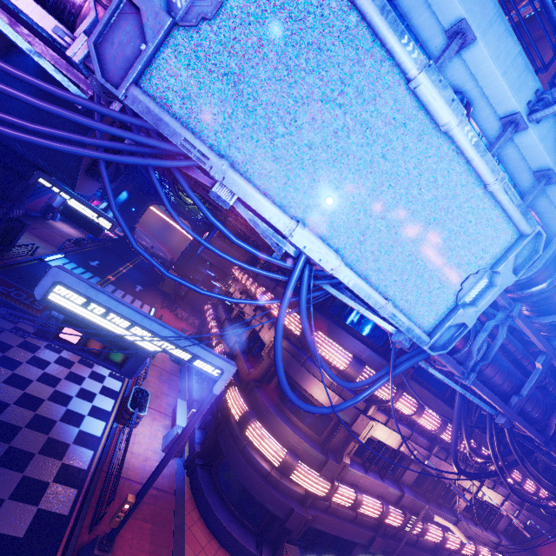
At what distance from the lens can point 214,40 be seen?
3.41 metres

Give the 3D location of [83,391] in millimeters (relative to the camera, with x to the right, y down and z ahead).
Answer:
(-9985, 5830, 14297)

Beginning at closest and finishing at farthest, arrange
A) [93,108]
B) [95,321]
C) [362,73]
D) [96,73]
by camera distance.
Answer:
[96,73] < [362,73] < [93,108] < [95,321]

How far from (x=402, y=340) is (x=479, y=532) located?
18.8 m

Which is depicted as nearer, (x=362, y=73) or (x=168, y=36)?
(x=168, y=36)

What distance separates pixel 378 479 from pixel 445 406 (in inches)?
185

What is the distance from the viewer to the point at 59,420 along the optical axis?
11.9 m

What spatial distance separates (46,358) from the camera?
1468cm

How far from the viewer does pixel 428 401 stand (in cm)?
1293

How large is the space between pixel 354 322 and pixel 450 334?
7.19 meters

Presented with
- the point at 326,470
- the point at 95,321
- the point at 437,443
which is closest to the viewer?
the point at 95,321

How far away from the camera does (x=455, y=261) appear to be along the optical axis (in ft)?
17.0

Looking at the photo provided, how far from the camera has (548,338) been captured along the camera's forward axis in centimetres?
831

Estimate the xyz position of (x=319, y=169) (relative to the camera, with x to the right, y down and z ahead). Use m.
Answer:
(0.62, -1.62, 4.15)

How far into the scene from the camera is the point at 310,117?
3906 millimetres

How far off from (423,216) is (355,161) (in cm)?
159

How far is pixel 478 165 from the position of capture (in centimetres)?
454

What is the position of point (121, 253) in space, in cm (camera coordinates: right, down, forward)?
(-2604, -411, 4616)

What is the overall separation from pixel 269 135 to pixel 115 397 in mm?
16878

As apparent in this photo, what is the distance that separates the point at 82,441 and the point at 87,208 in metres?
14.0

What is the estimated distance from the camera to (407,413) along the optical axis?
12125 millimetres

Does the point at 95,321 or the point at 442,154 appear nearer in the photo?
the point at 442,154
